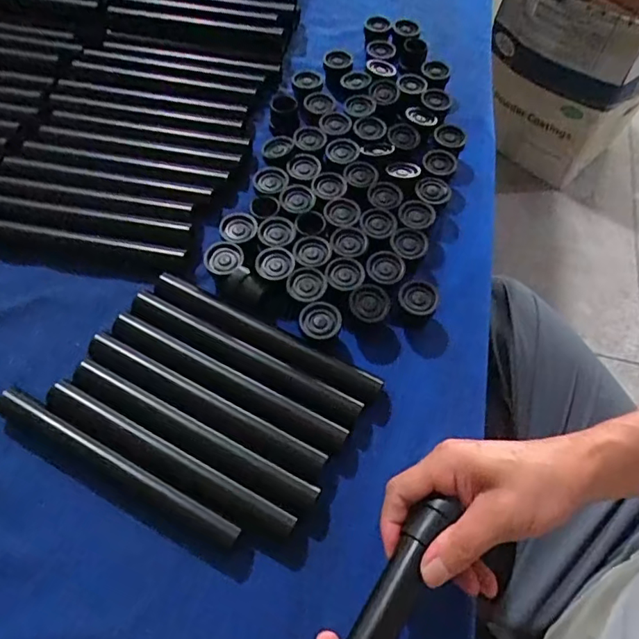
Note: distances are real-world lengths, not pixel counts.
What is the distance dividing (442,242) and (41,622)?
451mm

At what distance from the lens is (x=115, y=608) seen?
14.11 inches

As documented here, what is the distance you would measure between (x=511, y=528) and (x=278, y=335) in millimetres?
230

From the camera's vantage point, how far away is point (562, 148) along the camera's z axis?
1.362 metres

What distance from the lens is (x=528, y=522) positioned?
31.1 centimetres

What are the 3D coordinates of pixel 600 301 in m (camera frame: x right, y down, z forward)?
(0.712, -0.047, 1.298)

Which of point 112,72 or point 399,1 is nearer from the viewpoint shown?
point 112,72

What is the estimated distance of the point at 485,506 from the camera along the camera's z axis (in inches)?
12.34

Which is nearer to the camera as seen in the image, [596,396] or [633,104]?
[596,396]

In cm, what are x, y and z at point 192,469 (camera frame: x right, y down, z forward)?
(-9.6, 11.3, 38.6)

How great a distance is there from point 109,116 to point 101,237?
0.162 meters

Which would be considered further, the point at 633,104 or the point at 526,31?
the point at 633,104

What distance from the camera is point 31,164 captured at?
20.54 inches

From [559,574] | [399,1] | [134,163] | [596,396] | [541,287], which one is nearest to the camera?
[559,574]

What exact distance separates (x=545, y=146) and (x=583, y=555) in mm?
1198

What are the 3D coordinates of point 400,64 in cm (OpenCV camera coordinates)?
(9.4, -29.6, 59.5)

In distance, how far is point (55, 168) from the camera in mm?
521

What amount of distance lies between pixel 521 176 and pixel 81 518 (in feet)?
4.694

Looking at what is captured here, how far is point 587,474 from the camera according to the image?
1.067 ft

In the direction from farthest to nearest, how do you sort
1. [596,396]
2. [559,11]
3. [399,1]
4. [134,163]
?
[559,11] → [399,1] → [596,396] → [134,163]

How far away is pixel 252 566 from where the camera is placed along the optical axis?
370 millimetres

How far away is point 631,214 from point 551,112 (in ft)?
1.257

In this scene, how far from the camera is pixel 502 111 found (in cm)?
134.2
